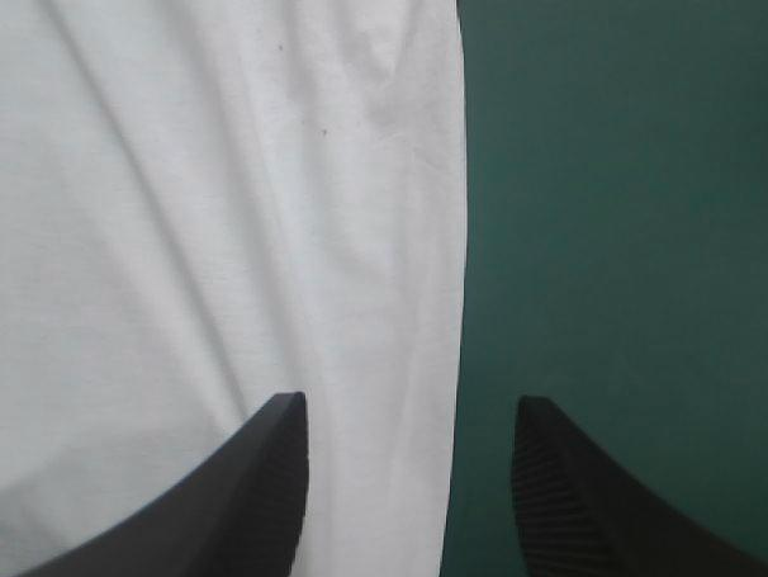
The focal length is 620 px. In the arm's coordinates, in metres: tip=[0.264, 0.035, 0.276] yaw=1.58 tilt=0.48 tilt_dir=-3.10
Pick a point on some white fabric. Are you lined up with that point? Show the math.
White fabric: pixel (232, 174)
Spot straight below the gripper: (411, 385)
Error right in the picture: about -0.088 m
Error up in the picture: about 0.101 m
Picture right, in the arm's axes = (cos(yaw), sin(yaw)) = (cos(1.58), sin(1.58)) = (-0.009, 1.000)
Picture up, in the arm's axes = (-sin(yaw), cos(yaw)) = (-1.000, -0.009)
Move = error right * picture right + error up * picture up = -0.088 * (-0.009, 1.000) + 0.101 * (-1.000, -0.009) = (-0.100, -0.089) m
Target = tip + move = (0.264, 0.035) + (-0.100, -0.089) = (0.164, -0.054) m
Distance to move = sqrt((-0.100)^2 + (-0.089)^2) = 0.134 m
Lined up (within 0.02 m)? 0.134 >= 0.02, so no
